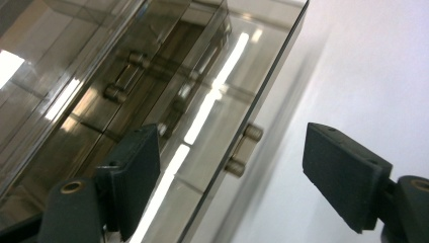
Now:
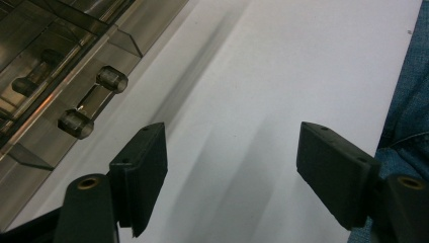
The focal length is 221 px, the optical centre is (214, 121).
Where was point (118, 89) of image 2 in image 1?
[259, 139]
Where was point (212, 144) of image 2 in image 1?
hidden
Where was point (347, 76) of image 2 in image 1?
[428, 107]
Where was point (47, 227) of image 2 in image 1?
on the gripper
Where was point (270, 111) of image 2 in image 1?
[360, 141]
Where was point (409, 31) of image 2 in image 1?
out of view
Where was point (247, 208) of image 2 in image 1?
hidden
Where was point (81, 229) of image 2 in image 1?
on the gripper
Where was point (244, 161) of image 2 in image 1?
hidden
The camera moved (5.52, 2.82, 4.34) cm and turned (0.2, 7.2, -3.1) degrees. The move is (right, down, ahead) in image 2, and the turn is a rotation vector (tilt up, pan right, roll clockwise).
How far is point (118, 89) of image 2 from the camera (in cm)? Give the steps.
Match in image 1: (259, 139)
Lens distortion: small
Corrected for the turn = (259, 139) rotated by (-0.2, -7.2, 3.1) degrees = (230, 141)
Disparity in x = 230 - 118 = 112 px
Pixels from centre = 230 - 214 = 16 px
Depth = (focal length * move right - pixels from centre * move ahead) / disparity = (221 * 5.52 - 16 * 4.34) / 112 = (1219.92 - 69.44) / 112 = 1150.48 / 112 = 10.3 cm
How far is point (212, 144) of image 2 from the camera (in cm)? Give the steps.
Match in image 1: hidden, so can't triangulate
Depth ~ 13.6 cm
